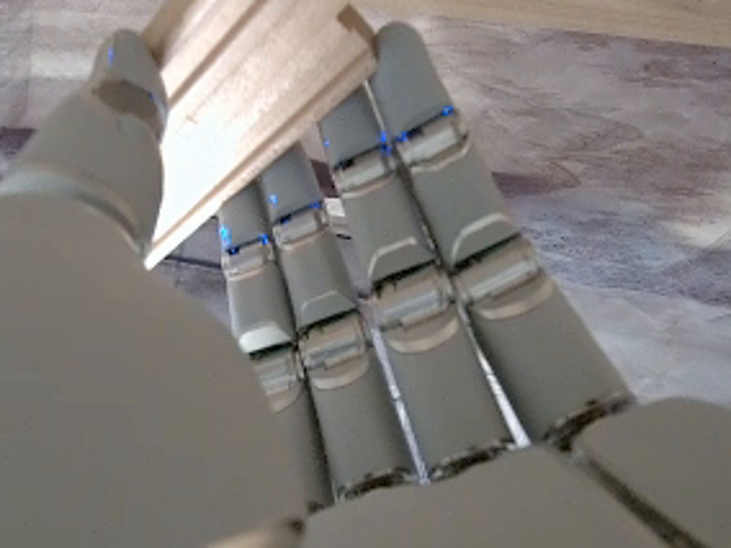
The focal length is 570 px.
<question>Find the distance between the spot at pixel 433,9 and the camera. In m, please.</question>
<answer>0.549 m.</answer>
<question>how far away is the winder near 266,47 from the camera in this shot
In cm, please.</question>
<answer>12.5 cm.</answer>
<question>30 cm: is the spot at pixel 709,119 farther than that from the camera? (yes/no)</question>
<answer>Yes.</answer>
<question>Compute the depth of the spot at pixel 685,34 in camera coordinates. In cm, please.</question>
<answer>51.3 cm.</answer>
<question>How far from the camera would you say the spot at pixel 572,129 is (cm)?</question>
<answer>54.1 cm.</answer>
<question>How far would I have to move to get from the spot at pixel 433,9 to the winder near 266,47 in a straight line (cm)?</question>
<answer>46.2 cm.</answer>
